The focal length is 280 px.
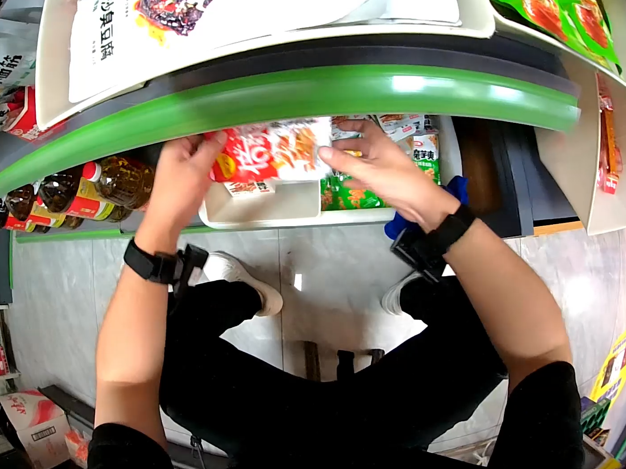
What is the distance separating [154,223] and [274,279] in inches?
21.37

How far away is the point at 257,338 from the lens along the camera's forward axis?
764mm

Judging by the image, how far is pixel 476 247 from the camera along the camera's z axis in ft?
0.781

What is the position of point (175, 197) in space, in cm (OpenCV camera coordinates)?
(-13.7, -3.7, 25.0)

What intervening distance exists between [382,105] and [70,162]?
1.053 feet

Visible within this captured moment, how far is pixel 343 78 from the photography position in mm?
176

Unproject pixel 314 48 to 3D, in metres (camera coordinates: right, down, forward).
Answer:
(0.005, -0.128, 0.159)

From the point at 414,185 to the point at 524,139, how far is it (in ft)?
1.002

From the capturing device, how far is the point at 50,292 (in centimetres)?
81.8

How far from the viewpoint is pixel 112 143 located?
0.662 ft

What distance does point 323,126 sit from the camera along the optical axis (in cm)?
30.4

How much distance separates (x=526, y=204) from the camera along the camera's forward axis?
0.333 meters

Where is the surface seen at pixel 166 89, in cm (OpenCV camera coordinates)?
(-11.4, -11.6, 17.4)

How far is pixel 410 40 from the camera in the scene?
0.150 meters

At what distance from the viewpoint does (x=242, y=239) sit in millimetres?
784

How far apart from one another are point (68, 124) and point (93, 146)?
44 mm
